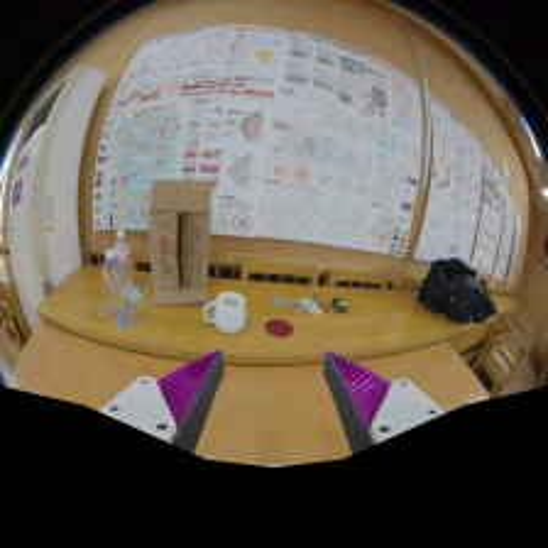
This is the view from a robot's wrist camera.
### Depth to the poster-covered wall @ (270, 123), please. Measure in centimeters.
~72.1 centimeters

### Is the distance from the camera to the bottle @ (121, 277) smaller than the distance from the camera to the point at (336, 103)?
Yes

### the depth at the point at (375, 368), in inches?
~23.3 inches

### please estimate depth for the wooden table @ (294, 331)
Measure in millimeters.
~661 millimeters

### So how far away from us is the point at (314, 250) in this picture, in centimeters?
~98.8 centimeters

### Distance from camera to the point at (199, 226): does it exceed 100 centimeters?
No

